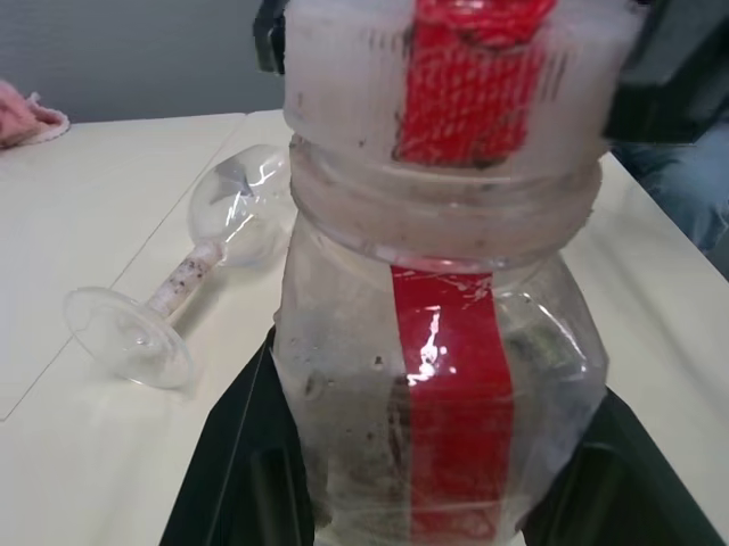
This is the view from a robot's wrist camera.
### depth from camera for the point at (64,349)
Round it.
approx. 26 centimetres

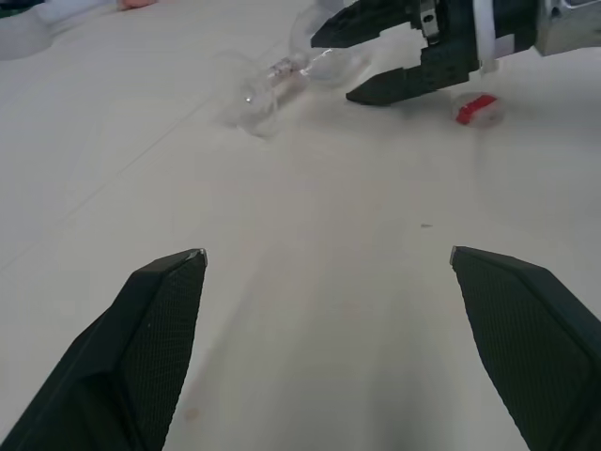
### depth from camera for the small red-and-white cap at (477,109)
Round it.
approx. 28 centimetres

